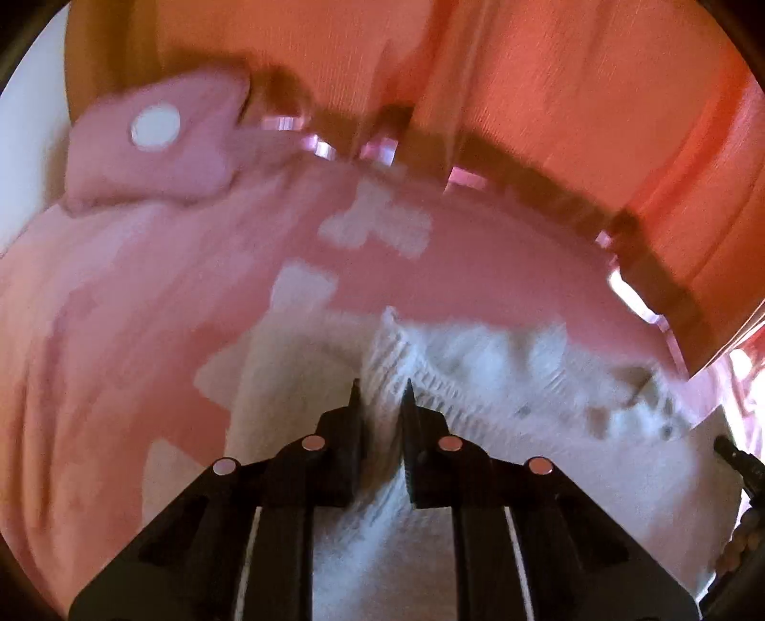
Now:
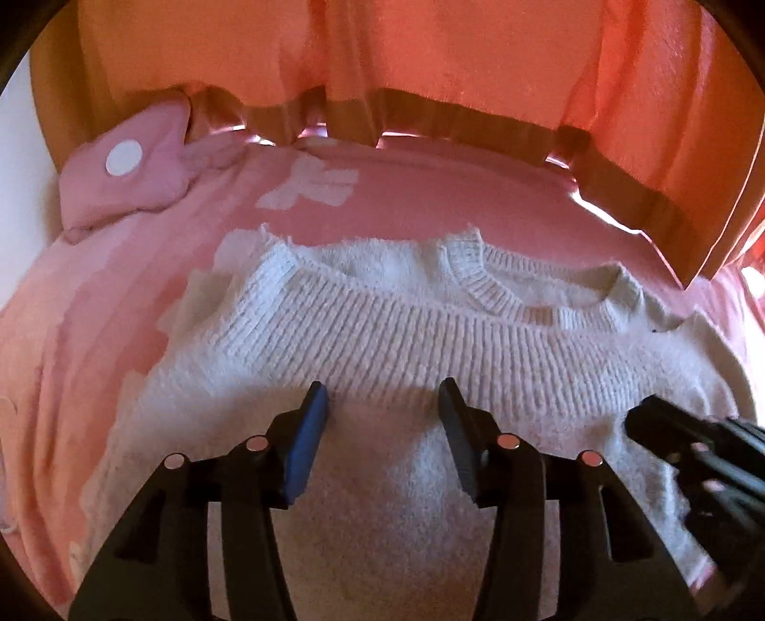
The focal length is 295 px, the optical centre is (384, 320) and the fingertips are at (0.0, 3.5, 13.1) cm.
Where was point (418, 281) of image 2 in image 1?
[510, 378]
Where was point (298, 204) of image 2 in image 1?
[369, 243]
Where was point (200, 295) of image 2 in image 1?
[271, 363]
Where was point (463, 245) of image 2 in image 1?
[550, 341]
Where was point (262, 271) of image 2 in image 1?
[393, 362]
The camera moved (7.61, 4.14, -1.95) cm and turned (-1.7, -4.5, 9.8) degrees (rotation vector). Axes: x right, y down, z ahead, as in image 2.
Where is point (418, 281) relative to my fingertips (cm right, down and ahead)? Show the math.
Match in image 1: (510, 378)
Lens distortion: too large to triangulate
Depth by eye ≈ 18.1 cm
Right of the camera = (x - centre x) × depth / focal length = (418 - 384) × 18.1 / 295 = 2.1 cm
Down from the camera = (y - centre y) × depth / focal length = (281 - 320) × 18.1 / 295 = -2.4 cm
From the fingertips = (right, down, depth) - fingertips = (2.1, -2.4, 18.1) - (0.0, 3.5, 13.1) = (2.1, -5.9, 5.0) cm
Would closing now pinch that exact spot? no
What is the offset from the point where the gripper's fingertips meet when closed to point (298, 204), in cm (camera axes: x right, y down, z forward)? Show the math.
Match in image 1: (369, 243)
Lens distortion: too large to triangulate
Depth by eye ≈ 25.2 cm
Right of the camera ≈ -8.0 cm
Down from the camera ≈ -10.9 cm
From the fingertips = (right, down, depth) - fingertips = (-8.0, -10.9, 25.2) - (0.0, 3.5, 13.1) = (-8.0, -14.4, 12.1) cm
Would closing now pinch that exact spot? no
